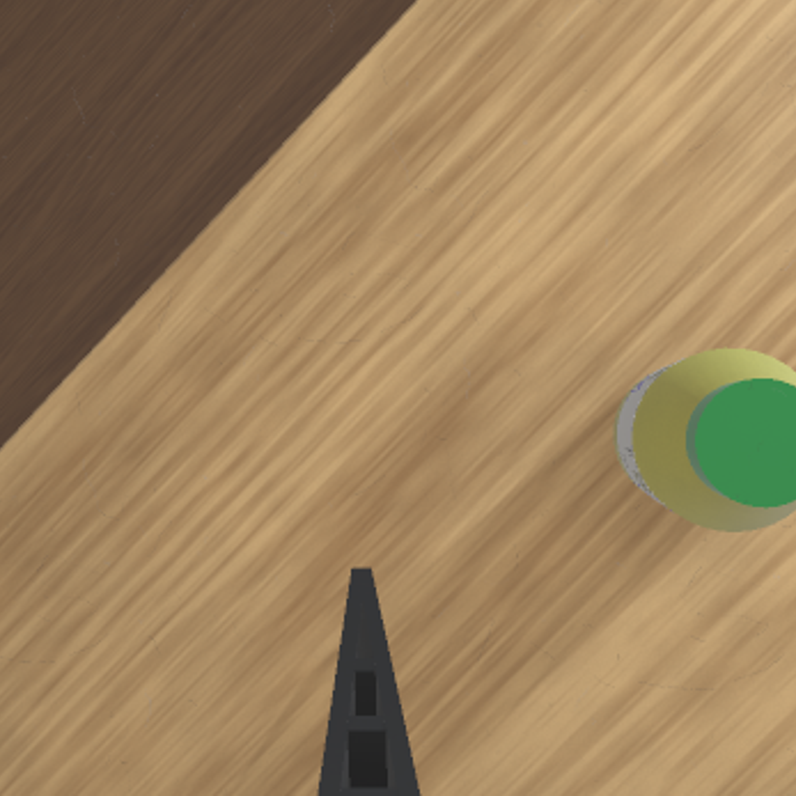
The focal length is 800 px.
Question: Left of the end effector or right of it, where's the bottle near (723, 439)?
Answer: right

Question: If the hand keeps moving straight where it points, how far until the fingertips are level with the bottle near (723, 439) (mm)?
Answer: 68

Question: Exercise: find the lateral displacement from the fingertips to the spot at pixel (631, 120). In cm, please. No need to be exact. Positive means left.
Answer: -12

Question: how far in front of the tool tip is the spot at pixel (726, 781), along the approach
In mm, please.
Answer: 107

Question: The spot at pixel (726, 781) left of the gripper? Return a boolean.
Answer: False

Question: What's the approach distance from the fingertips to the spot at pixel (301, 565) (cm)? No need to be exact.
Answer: 16

